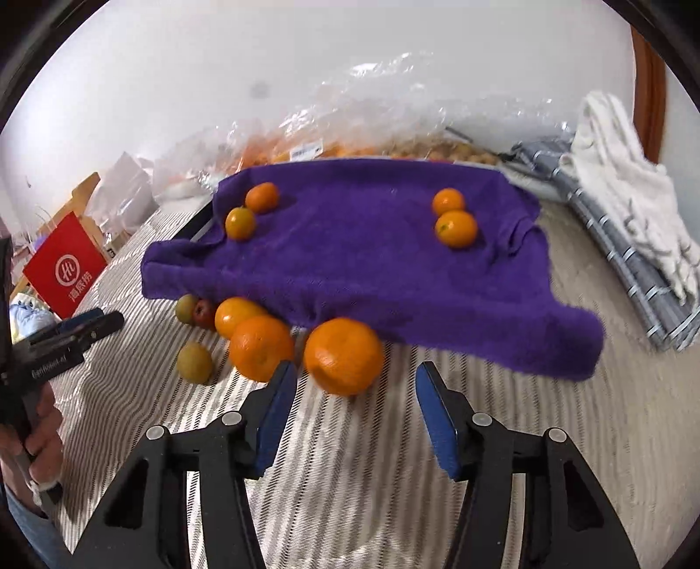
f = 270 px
Give the 3D distance separating the small red apple near (203, 313) and the crumpled purple towel near (372, 272).

approx. 0.131 metres

Would you mind estimating how wide the large round orange is?

approx. 0.038 metres

So which is further, the small red apple or the large round orange?

the small red apple

